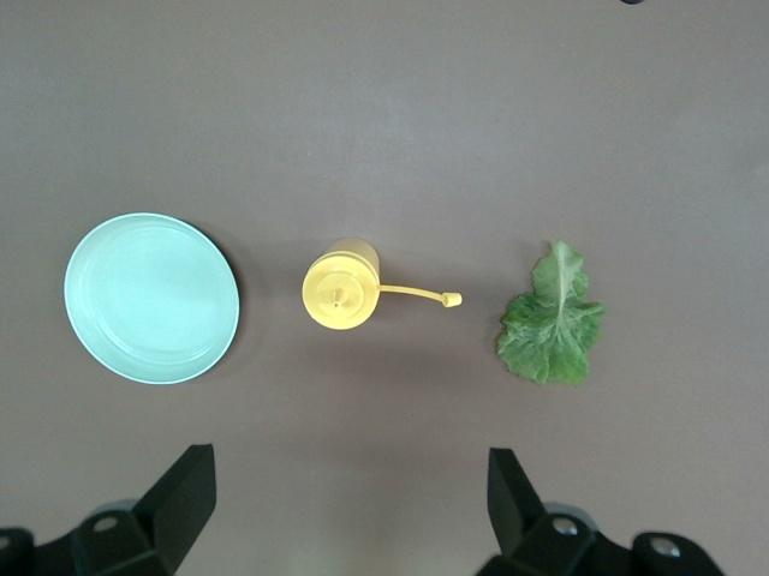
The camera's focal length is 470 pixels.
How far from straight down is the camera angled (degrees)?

11°

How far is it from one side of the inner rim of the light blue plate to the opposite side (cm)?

18.4 cm

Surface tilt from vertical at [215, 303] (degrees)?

77°

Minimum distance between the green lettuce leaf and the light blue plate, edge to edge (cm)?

30.0 cm

